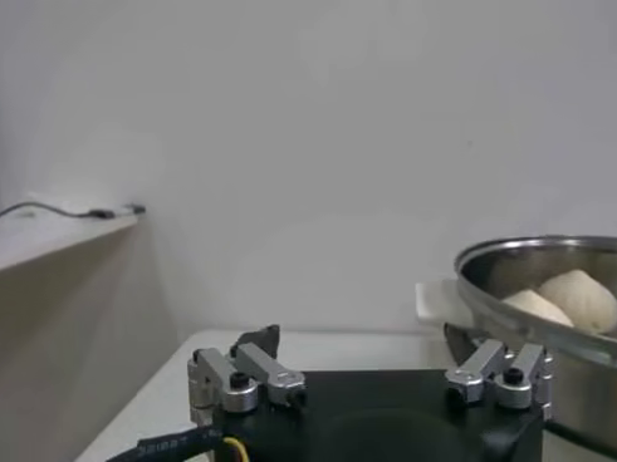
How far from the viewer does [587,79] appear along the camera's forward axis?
0.58 m

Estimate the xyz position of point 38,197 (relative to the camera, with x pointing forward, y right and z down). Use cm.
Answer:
(76.6, -47.6, -5.9)

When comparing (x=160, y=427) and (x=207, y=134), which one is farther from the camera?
(x=207, y=134)

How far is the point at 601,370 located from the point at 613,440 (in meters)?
0.04

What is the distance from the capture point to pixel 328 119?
0.66 m

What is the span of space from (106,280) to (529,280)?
0.70 m

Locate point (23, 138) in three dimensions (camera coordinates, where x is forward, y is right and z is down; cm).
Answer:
(75.1, -49.1, -15.9)

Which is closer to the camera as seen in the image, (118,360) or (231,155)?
(231,155)

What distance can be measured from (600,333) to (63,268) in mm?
829

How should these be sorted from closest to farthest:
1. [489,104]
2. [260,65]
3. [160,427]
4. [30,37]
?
[160,427] → [489,104] → [260,65] → [30,37]

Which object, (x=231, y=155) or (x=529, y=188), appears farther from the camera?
(x=231, y=155)

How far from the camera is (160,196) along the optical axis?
0.73 m

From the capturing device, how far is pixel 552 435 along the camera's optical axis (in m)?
0.25

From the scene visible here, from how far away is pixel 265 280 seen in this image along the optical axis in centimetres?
72.8

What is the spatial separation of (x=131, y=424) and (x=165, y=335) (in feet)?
0.91

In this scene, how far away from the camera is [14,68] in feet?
2.39

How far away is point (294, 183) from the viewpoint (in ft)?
2.25

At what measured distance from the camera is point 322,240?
69.7cm

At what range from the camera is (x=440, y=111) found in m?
0.62

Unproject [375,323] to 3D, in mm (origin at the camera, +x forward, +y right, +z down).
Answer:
(711, 117, 161)

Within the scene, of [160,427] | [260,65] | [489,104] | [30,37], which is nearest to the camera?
[160,427]

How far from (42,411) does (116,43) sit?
2.326 ft

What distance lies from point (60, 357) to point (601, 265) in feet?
2.96
